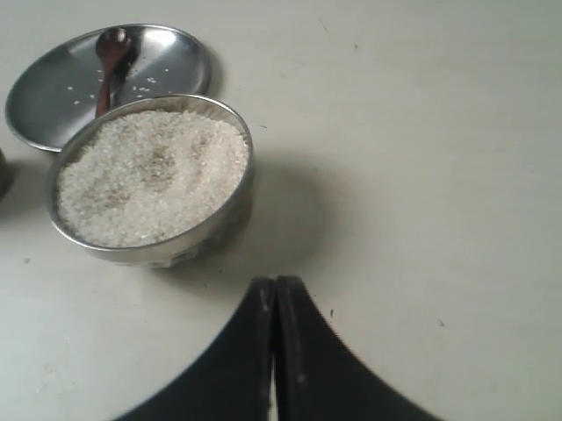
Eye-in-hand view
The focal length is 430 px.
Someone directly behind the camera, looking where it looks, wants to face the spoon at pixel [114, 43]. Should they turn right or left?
left
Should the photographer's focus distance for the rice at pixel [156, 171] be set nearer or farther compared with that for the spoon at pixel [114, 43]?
nearer
